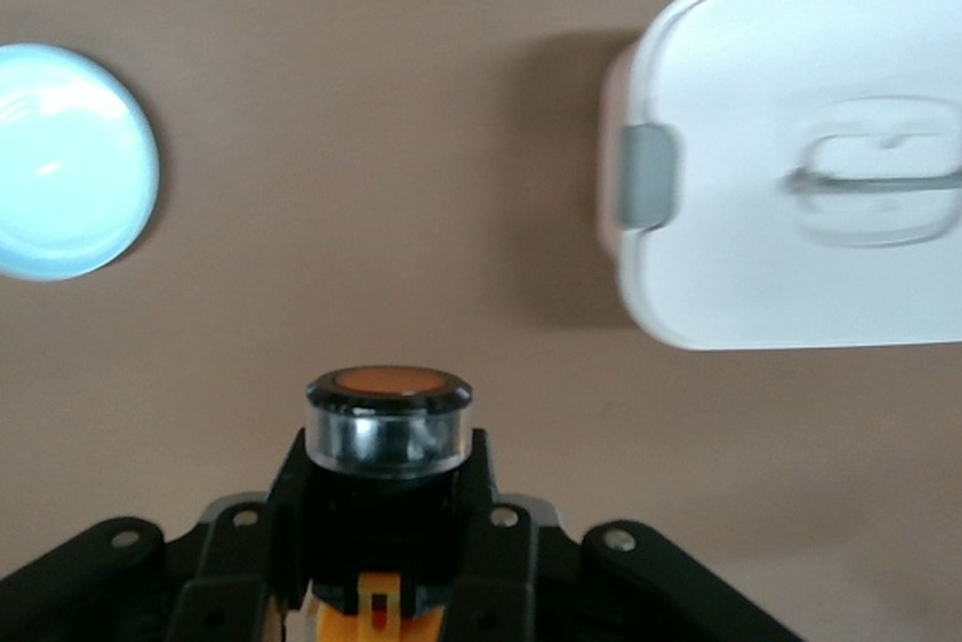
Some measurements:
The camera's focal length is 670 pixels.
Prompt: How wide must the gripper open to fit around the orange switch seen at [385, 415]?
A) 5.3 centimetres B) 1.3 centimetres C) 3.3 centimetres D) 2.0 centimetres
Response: C

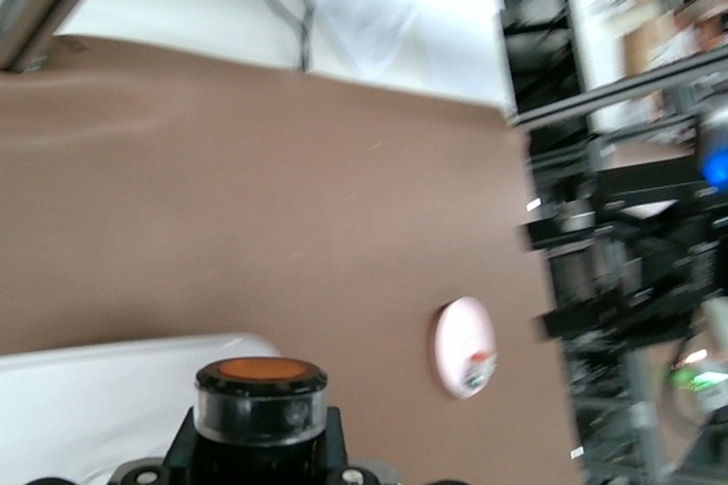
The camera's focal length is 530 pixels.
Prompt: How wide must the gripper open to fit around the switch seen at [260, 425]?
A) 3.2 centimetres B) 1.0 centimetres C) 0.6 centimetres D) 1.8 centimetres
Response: A

